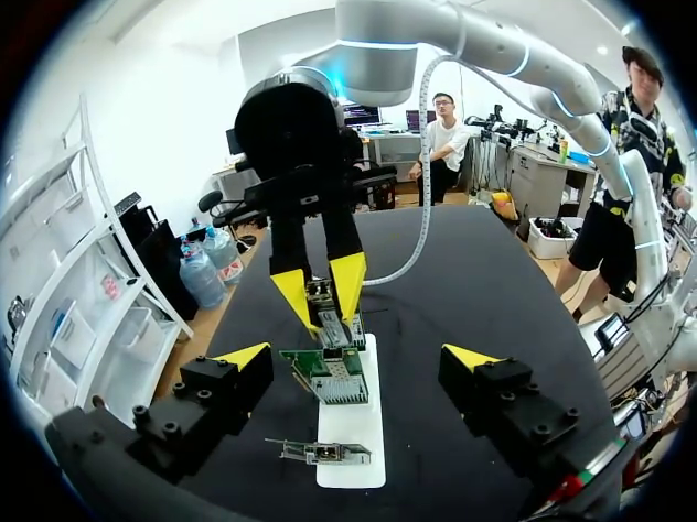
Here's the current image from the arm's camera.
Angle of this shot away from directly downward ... 53 deg
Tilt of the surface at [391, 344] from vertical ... 90 deg
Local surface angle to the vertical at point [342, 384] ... 3 deg
